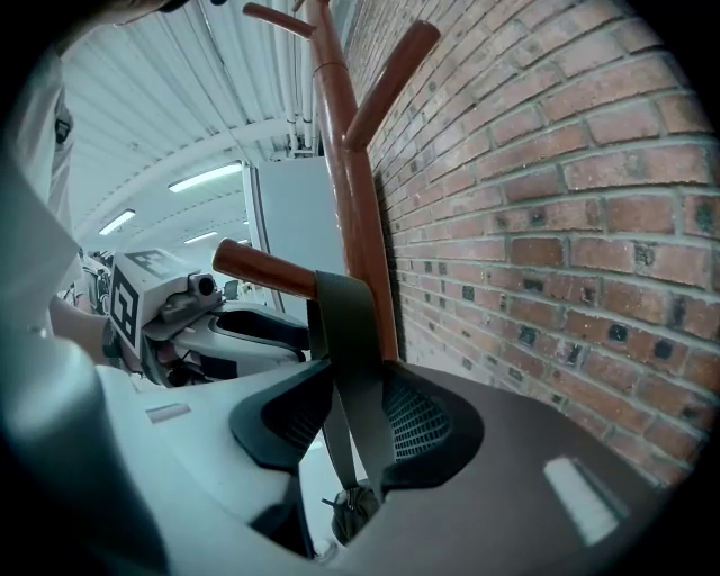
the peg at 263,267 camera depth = 81 millimetres
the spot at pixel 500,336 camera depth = 332 millimetres
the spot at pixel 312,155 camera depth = 2091 millimetres
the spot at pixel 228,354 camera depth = 93 millimetres
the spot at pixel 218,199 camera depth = 3214 millimetres
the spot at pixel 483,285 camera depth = 365 millimetres
